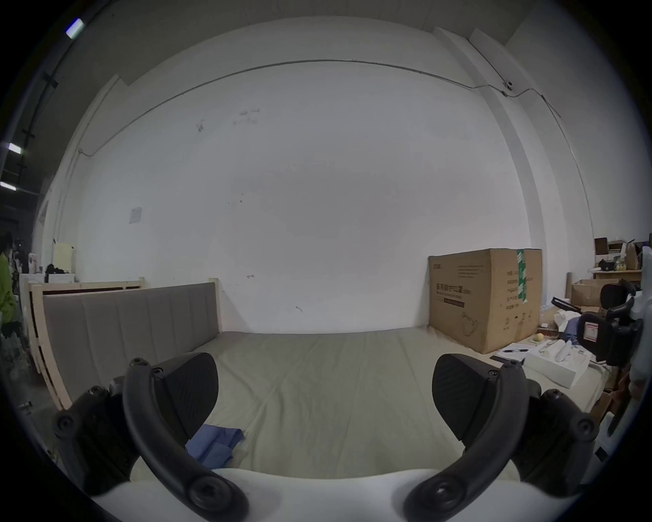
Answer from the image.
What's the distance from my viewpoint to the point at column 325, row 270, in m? Approx. 1.266 metres.
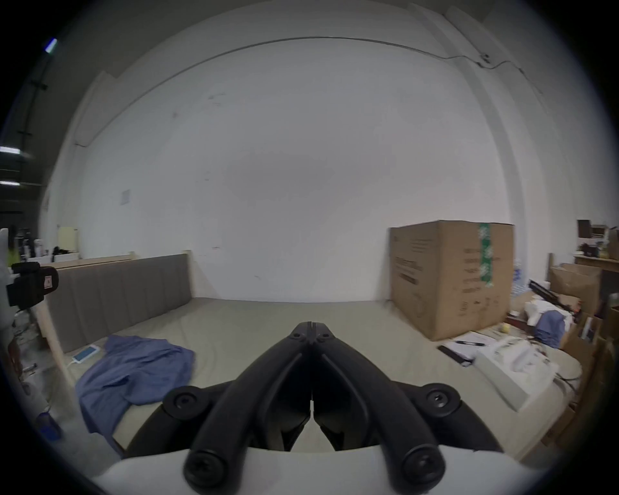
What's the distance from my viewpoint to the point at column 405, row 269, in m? Approx. 0.939 metres.
